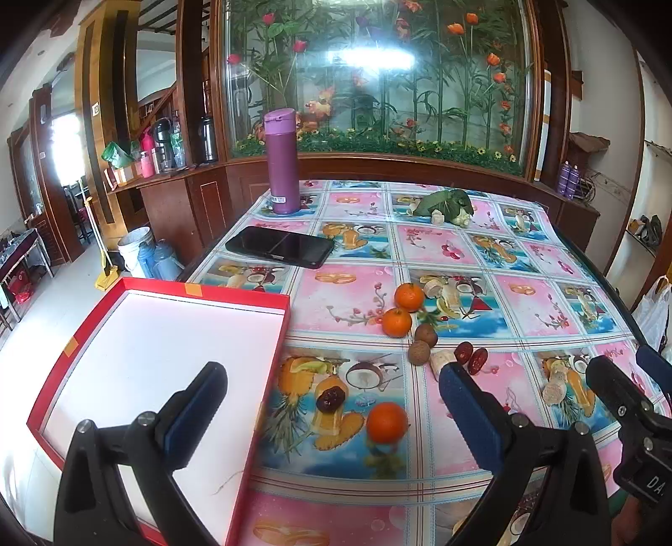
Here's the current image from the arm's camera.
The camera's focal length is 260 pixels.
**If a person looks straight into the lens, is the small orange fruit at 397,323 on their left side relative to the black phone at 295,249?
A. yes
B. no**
A.

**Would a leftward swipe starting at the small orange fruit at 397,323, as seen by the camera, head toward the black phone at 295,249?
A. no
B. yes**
B.

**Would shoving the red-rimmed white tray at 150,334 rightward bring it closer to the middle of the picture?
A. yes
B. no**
A.

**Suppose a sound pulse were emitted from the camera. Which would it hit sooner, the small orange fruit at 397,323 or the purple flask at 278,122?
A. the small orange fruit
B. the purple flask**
A.

